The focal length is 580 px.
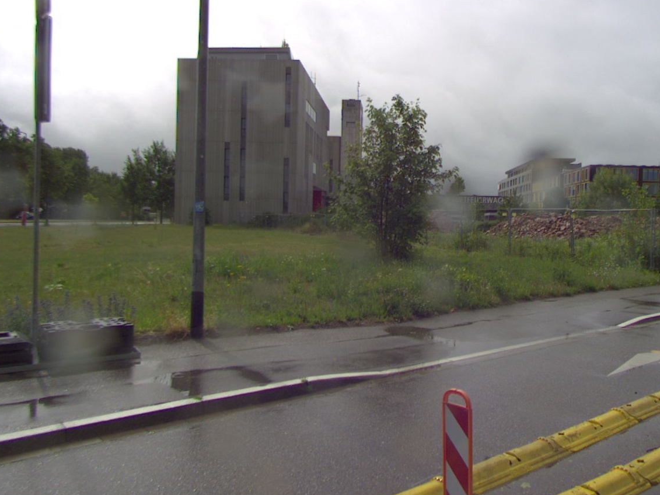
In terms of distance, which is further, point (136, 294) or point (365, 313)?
point (136, 294)

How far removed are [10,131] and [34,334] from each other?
5974cm

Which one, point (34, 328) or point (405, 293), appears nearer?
point (34, 328)

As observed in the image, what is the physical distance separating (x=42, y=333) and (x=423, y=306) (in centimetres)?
565

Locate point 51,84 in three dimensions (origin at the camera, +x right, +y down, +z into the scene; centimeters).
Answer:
(-248, -141, 533)

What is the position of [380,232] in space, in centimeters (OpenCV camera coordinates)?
(166, -49, 1858)

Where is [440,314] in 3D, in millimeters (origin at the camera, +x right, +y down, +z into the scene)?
(1822, 1056, 9372)

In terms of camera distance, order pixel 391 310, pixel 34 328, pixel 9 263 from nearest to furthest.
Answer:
pixel 34 328 < pixel 391 310 < pixel 9 263

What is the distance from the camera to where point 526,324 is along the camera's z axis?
28.3 feet

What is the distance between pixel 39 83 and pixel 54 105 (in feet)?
0.78

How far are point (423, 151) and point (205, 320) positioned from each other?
488 inches

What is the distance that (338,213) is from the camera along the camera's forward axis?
1876cm

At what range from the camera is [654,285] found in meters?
14.1

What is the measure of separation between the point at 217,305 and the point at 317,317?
1.57 m

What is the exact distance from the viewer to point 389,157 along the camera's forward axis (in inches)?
685

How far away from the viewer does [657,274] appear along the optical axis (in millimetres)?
14857

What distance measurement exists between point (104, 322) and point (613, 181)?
241 feet

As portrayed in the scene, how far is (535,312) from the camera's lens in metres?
9.77

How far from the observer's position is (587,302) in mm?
10718

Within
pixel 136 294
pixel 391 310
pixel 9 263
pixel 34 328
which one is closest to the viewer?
pixel 34 328

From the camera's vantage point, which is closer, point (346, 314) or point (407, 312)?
point (346, 314)

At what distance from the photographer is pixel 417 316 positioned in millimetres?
9317

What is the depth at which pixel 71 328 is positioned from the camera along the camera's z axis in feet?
18.9
